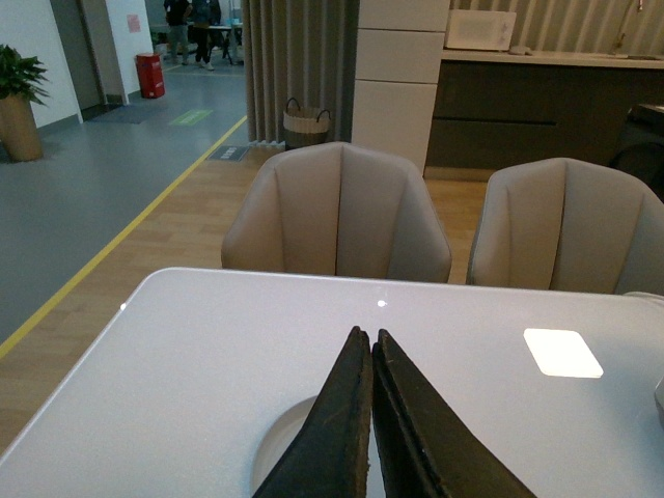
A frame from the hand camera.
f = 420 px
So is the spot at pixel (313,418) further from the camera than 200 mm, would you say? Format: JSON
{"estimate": false}

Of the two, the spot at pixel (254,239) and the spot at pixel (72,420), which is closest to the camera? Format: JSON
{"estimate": "spot at pixel (72,420)"}

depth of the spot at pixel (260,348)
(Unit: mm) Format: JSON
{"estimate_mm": 602}

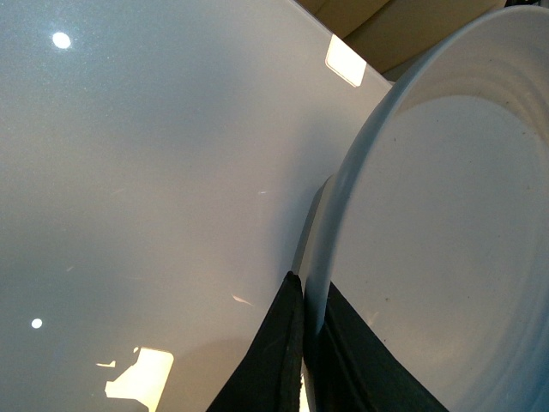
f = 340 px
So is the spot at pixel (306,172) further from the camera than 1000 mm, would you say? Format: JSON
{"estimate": false}

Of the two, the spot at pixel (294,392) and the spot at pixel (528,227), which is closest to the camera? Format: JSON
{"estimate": "spot at pixel (294,392)"}

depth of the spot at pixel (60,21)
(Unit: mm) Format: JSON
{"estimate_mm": 355}

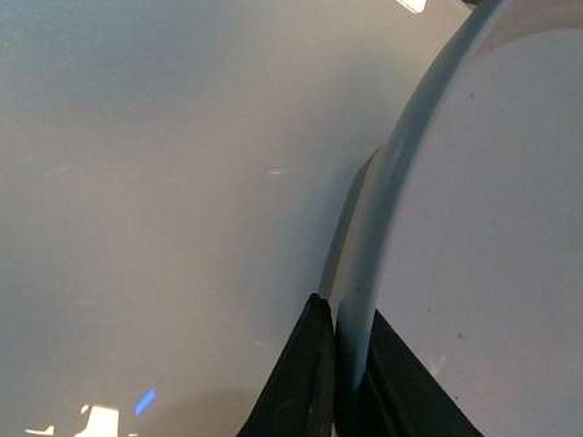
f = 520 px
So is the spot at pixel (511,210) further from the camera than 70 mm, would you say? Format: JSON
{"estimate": true}

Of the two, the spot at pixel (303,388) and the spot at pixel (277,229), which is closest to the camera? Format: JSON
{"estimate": "spot at pixel (303,388)"}

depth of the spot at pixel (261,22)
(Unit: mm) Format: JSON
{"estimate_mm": 471}

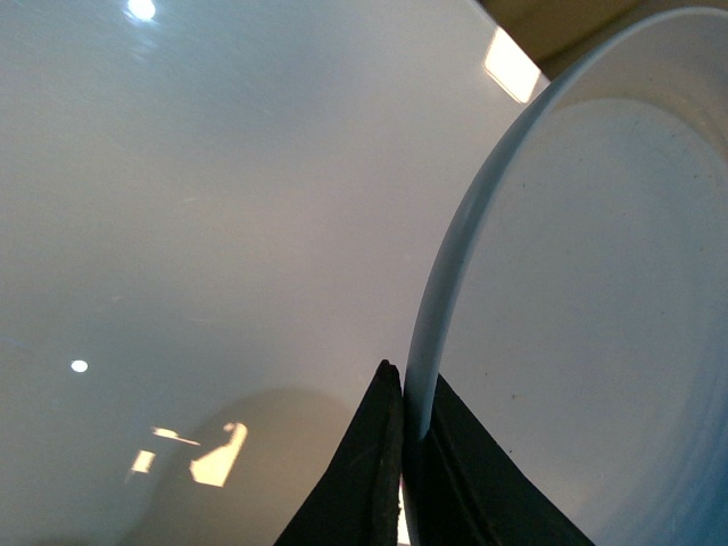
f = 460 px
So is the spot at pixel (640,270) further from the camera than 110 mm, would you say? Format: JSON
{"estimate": true}

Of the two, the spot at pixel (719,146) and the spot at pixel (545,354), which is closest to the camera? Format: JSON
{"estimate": "spot at pixel (545,354)"}

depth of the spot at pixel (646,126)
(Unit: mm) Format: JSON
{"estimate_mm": 146}

